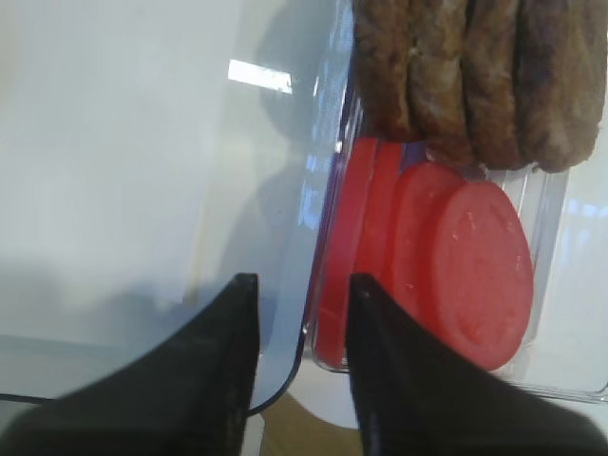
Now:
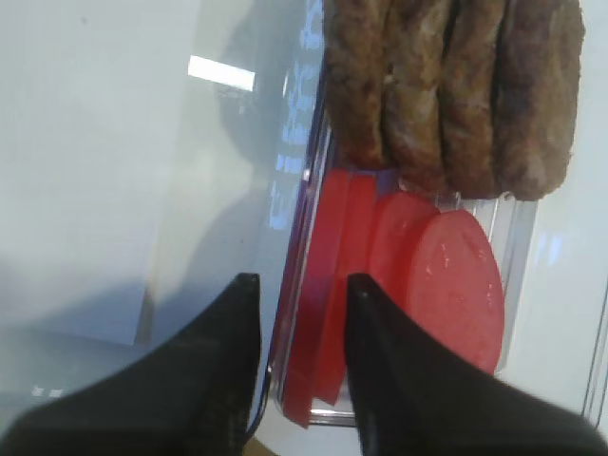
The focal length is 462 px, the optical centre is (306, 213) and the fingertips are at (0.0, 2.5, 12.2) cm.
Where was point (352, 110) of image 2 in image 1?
[379, 79]
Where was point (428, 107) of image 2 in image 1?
[451, 77]
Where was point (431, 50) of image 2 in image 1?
[453, 24]
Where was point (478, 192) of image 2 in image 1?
[503, 161]
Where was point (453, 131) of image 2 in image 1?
[476, 100]
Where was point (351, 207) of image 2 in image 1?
[379, 170]
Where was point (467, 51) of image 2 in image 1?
[488, 25]
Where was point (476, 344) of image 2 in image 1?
[504, 311]
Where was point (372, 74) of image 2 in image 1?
[398, 46]
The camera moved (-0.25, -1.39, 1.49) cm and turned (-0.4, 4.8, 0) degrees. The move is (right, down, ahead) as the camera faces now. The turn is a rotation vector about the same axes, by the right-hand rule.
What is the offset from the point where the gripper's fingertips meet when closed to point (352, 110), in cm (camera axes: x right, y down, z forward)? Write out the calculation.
Same point in image 1: (379, 79)
Lens distortion: small
Without the rotation = (379, 79) rotated by (0.4, -4.8, 0) degrees = (340, 77)
Parallax in y = 77 - 110 = -33 px
Pixels from centre = 77 - 213 = -136 px
Depth = (focal length * move down - pixels from centre * move ahead) / parallax = (462 * (-1.39) - (-136) * 1.49) / (-33) = (-642.18 - (-202.64)) / (-33) = -439.54 / (-33) = 13.3 cm
Right of the camera = (x - centre x) * depth / focal length = (352 - 306) * 13.3 / 462 = 1.3 cm
Down from the camera = (y - centre y) * depth / focal length = (110 - 213) * 13.3 / 462 = -3.0 cm
From the fingertips = (right, down, depth) - fingertips = (1.3, -3.0, 13.3) - (0.0, 2.5, 12.2) = (1.3, -5.5, 1.1) cm
Would closing now pinch that exact spot? no
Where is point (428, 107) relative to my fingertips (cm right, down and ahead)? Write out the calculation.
Same point in image 1: (451, 77)
Lens distortion: small
Without the rotation = (451, 77) rotated by (0.4, -4.8, 0) degrees = (410, 77)
Parallax in y = 77 - 107 = -30 px
Pixels from centre = 77 - 213 = -136 px
Depth = (focal length * move down - pixels from centre * move ahead) / parallax = (462 * (-1.39) - (-136) * 1.49) / (-30) = (-642.18 - (-202.64)) / (-30) = -439.54 / (-30) = 14.7 cm
Right of the camera = (x - centre x) * depth / focal length = (428 - 306) * 14.7 / 462 = 3.9 cm
Down from the camera = (y - centre y) * depth / focal length = (107 - 213) * 14.7 / 462 = -3.4 cm
From the fingertips = (right, down, depth) - fingertips = (3.9, -3.4, 14.7) - (0.0, 2.5, 12.2) = (3.9, -5.9, 2.5) cm
Would closing now pinch that exact spot? no
